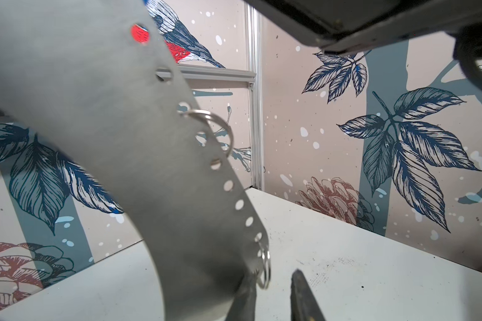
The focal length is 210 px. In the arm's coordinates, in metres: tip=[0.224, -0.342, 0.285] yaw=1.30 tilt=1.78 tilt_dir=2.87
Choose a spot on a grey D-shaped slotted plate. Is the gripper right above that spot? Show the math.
Grey D-shaped slotted plate: pixel (64, 69)
Going straight down, the gripper lands at: (269, 280)
Error right in the picture ≈ -0.047 m
Error up in the picture ≈ -0.025 m (measured in the arm's xy plane; from this camera angle, the point appears above the landing spot)
Picture right, in the arm's axes = (cos(yaw), sin(yaw)) = (cos(1.30), sin(1.30)) = (0.267, 0.964)
Picture up, in the arm's axes = (-sin(yaw), cos(yaw)) = (-0.964, 0.267)
Move = error right × picture right + error up × picture up = -0.047 × (0.267, 0.964) + (-0.025) × (-0.964, 0.267) = (0.012, -0.052) m
Goal = tip + move = (0.224, -0.342) + (0.012, -0.052) = (0.236, -0.394) m
Length of the move = √(0.012² + (-0.052)²) = 0.053 m
Lined up (within 0.02 m)? 0.053 ≥ 0.02, so no
